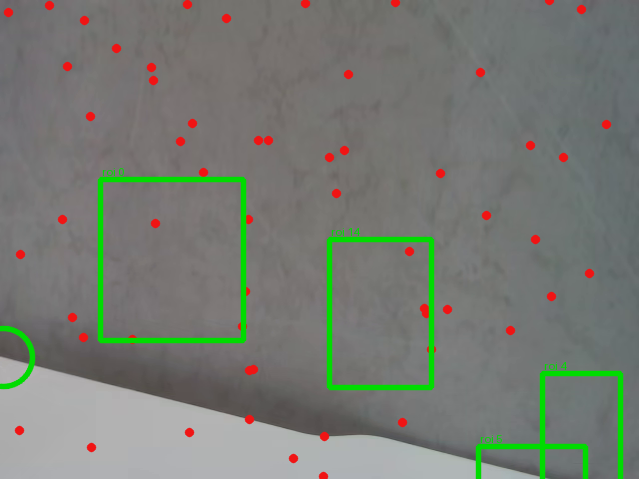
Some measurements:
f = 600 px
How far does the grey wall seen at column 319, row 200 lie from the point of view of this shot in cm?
49.7 centimetres
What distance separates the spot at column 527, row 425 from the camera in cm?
50.7 centimetres
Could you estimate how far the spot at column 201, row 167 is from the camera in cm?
52.0 centimetres
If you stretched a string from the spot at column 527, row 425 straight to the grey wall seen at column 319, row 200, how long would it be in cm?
25.4 centimetres
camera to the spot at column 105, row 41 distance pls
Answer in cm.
50.8 centimetres
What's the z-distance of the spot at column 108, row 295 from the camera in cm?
60.0 centimetres
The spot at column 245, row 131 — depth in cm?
49.6 centimetres
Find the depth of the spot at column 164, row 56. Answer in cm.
49.6 centimetres
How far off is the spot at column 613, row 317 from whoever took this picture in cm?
45.7 centimetres
